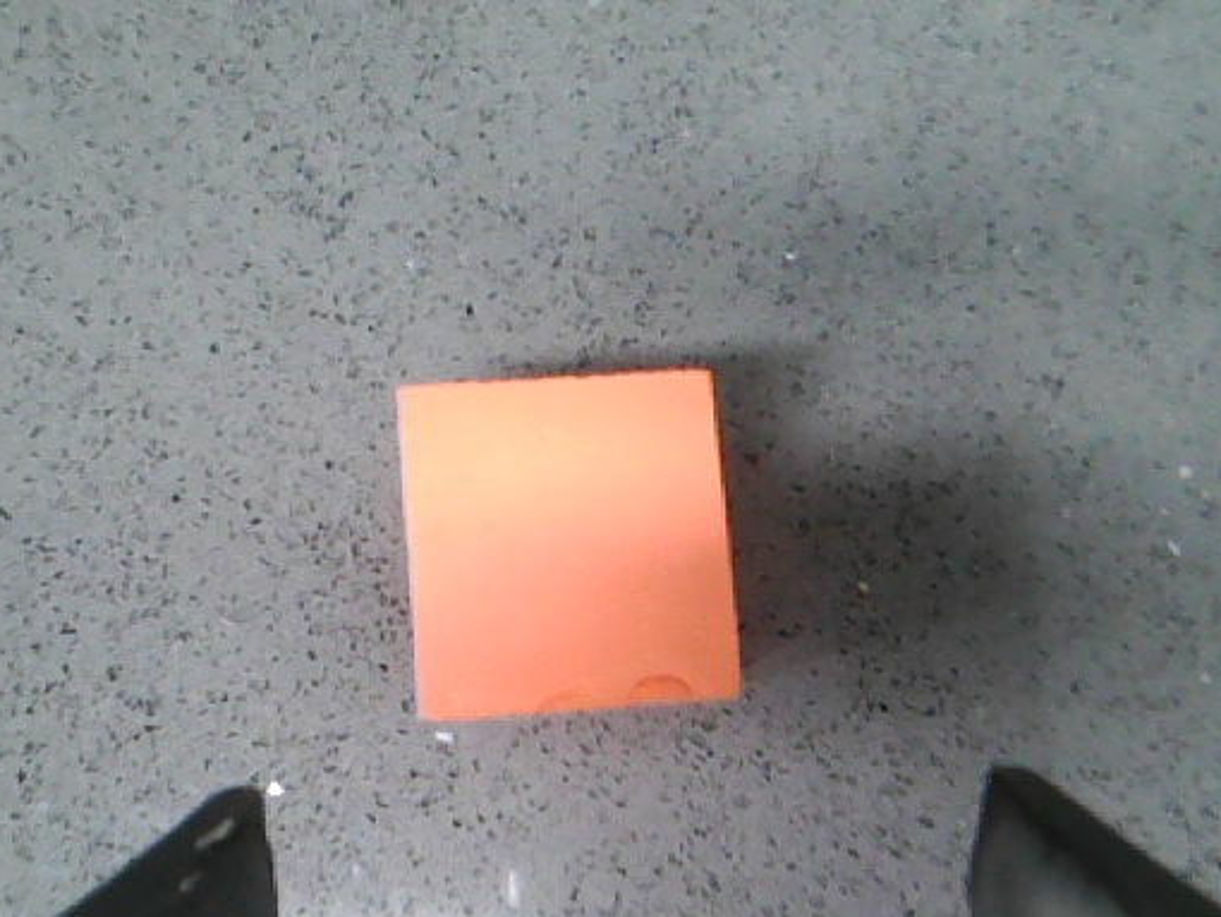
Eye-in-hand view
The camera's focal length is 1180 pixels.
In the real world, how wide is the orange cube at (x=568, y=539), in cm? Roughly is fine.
6 cm

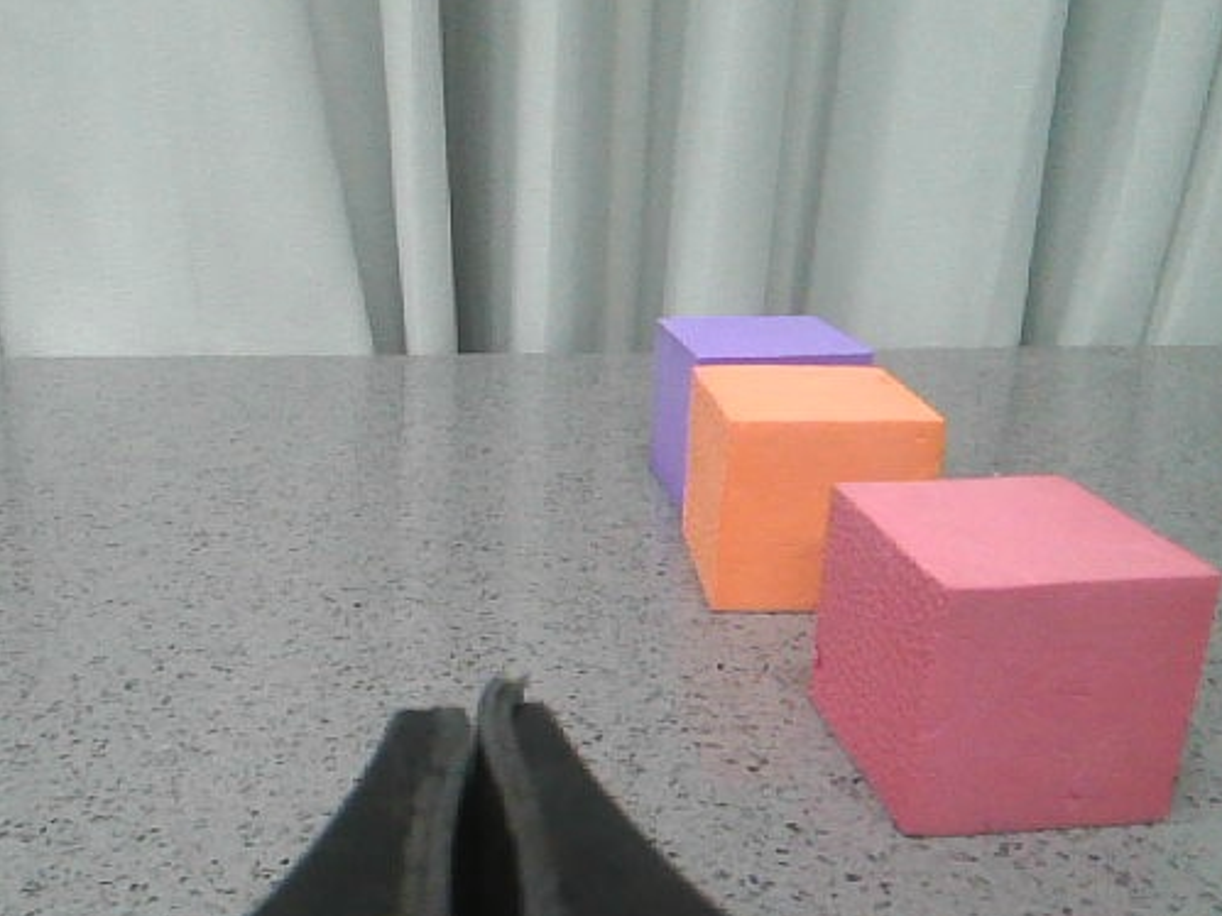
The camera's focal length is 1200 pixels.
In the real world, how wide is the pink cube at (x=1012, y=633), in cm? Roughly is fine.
8 cm

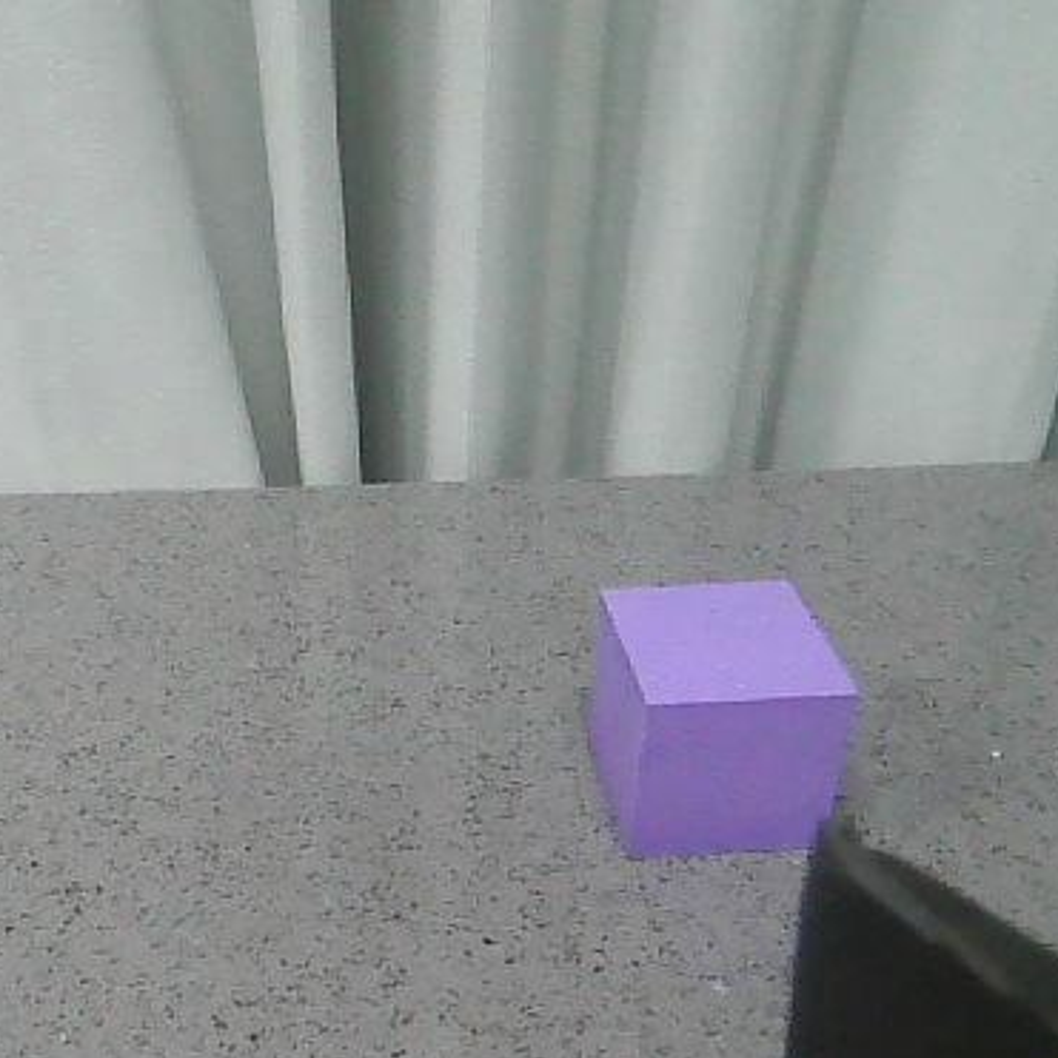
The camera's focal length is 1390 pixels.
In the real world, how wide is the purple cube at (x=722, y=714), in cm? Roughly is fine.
8 cm

